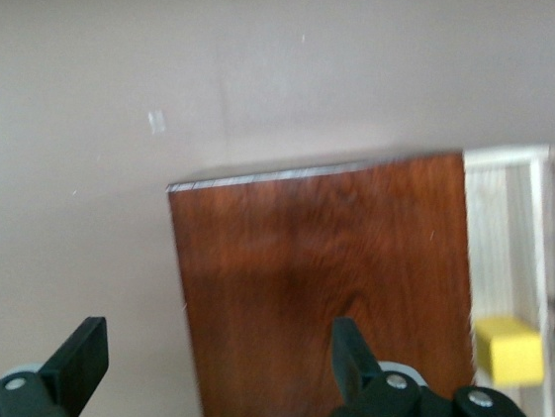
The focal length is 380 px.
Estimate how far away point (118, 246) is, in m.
0.57
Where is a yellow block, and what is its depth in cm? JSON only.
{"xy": [508, 350], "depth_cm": 38.2}
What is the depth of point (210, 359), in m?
0.35
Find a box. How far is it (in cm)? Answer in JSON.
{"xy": [319, 272], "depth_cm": 33.8}
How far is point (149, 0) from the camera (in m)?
0.52
